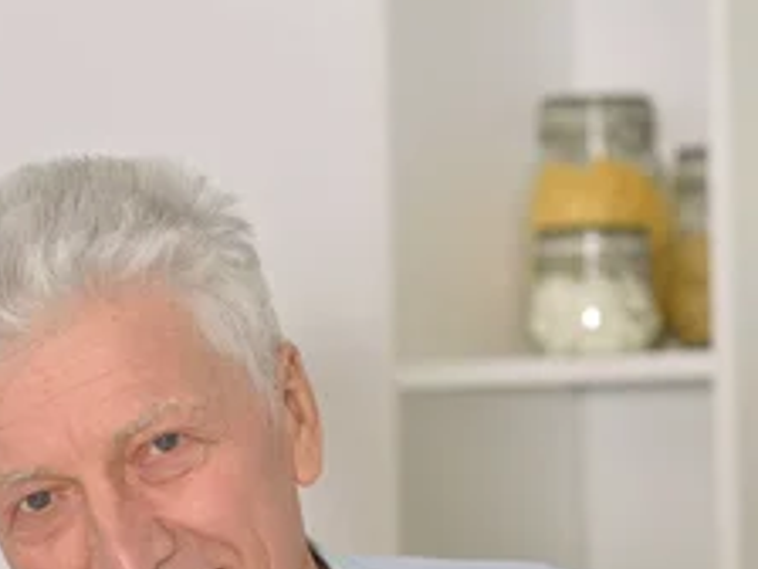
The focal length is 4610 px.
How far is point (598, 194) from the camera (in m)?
3.135
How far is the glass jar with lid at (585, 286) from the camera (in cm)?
314.5
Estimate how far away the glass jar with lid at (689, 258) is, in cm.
315.9
